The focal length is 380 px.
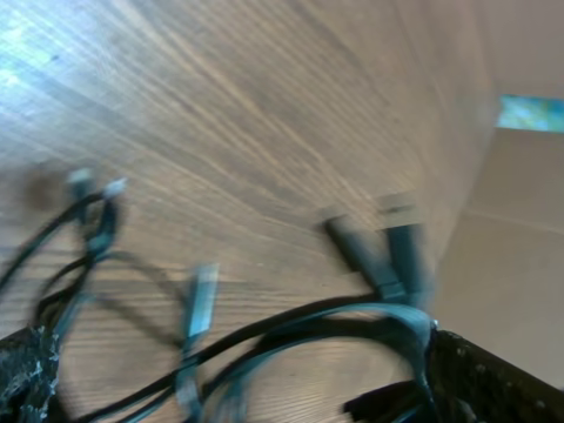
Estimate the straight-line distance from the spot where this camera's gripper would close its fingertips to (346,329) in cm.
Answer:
5.5

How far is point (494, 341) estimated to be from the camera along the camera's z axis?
81.0 centimetres

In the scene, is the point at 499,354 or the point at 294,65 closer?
the point at 294,65

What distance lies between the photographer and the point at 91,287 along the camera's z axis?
0.907ft

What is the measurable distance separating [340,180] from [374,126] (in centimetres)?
9.1

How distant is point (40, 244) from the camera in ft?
0.789

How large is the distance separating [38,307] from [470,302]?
838 mm

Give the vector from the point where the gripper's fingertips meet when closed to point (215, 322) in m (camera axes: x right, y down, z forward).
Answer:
(-0.060, 0.082, 0.300)

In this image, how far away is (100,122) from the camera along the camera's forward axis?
0.814 ft

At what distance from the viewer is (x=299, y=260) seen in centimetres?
47.6

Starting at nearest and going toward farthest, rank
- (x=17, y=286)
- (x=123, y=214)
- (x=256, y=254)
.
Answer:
(x=17, y=286)
(x=123, y=214)
(x=256, y=254)

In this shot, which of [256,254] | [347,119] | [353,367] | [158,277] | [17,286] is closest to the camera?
[17,286]

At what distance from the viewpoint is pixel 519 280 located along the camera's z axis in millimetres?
806

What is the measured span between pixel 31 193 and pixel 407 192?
56.3cm

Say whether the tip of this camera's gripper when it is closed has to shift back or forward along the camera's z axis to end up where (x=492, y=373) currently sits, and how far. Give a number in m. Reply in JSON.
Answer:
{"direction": "back", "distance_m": 0.019}

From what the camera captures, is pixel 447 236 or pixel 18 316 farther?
pixel 447 236

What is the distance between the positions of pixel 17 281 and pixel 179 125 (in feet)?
0.521

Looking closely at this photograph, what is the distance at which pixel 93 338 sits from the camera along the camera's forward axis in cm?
29.1

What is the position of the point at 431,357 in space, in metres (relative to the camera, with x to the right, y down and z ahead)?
(0.037, 0.036, 0.097)

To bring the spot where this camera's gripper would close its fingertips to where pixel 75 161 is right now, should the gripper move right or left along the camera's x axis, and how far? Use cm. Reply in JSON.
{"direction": "left", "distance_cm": 12.8}

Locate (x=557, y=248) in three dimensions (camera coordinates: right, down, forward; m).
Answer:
(0.530, 0.072, 0.783)

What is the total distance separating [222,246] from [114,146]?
0.148m

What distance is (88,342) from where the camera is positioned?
0.288 meters

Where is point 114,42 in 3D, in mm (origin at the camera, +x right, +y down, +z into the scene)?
(-110, -111, 241)

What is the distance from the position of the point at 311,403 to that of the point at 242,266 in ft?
1.142

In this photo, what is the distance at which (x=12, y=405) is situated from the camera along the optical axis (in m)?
0.074
